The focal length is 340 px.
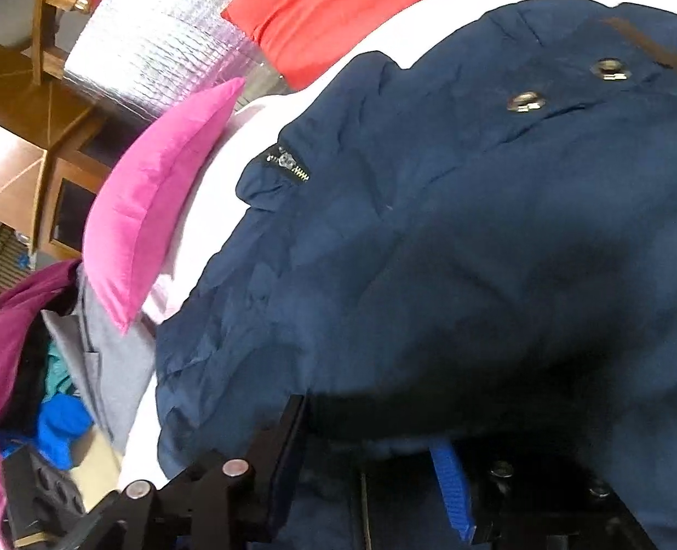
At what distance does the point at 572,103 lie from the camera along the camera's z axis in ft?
0.271

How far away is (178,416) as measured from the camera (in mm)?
218

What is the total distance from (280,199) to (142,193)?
0.270 m

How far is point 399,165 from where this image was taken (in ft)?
0.439

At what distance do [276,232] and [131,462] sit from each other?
57.5cm

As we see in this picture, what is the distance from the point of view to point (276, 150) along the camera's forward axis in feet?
0.810

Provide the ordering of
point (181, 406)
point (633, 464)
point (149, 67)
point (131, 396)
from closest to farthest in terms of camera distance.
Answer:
1. point (633, 464)
2. point (181, 406)
3. point (131, 396)
4. point (149, 67)

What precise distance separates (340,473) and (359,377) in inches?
2.35

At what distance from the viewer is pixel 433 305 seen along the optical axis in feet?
0.323

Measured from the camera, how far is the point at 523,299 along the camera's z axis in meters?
0.083

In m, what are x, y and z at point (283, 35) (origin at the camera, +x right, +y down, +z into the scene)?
(-0.117, -0.478, 0.539)

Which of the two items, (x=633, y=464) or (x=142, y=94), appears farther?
(x=142, y=94)

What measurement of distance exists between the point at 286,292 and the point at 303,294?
0.011m

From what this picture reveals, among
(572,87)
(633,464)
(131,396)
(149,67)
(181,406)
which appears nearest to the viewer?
(633,464)

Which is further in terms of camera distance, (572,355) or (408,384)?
(408,384)

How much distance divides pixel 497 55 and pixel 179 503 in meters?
0.246

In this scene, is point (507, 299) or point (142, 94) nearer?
point (507, 299)

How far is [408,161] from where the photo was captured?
12.9 cm

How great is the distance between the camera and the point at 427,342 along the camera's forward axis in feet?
0.317

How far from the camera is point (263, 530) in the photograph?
0.191 ft

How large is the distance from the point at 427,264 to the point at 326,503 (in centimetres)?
11.8

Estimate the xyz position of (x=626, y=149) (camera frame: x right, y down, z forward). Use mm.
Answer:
(80, -40, 65)

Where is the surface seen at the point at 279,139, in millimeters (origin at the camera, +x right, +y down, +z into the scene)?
(-48, -108, 250)
